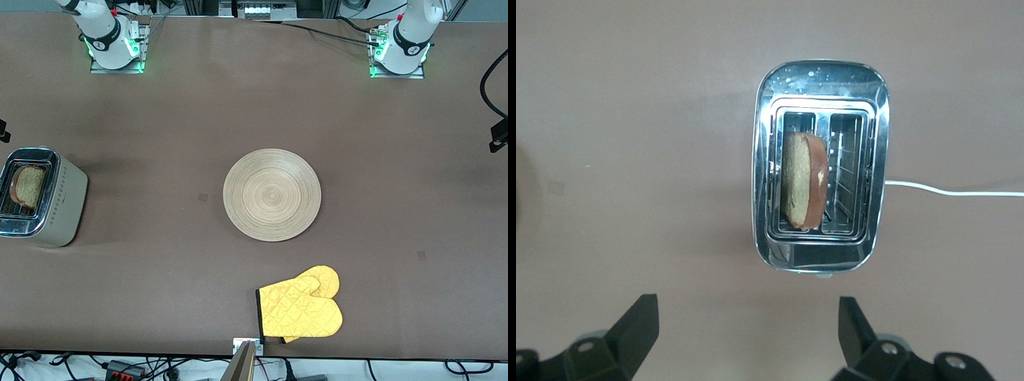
Which way should you move, and how far in each direction, so you point directly at the toaster at [820, 88] in cm? A rough figure will do. Don't use digits. -> Right seven centimetres and up fifteen centimetres.
Based on the wrist camera, what up or down move of the end effector aligns it with the bread at [804, 180] in cm? A rough figure will do. Don't use digits. -> Up five centimetres.
If I'm looking through this camera, how far away is the bread at [804, 180] in cm? A rough figure will do. Don't use digits. -> Thirty-two centimetres.
Would the gripper still be short of the toaster at [820, 88] after advancing 8 centimetres in the direction it points? -> Yes.
how much do we shift the wrist sideways to center the fingers on the bread at [804, 180]
Give it in cm. A rough figure will do. Don't use digits. -> Right five centimetres.
